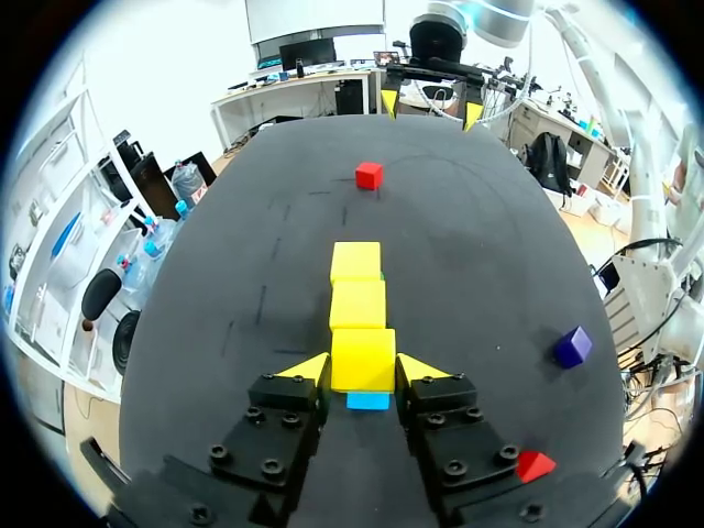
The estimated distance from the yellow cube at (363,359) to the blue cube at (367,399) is 68 millimetres.
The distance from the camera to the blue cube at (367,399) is 148 millimetres.
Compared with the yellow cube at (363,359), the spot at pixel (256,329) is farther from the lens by 111 millimetres.
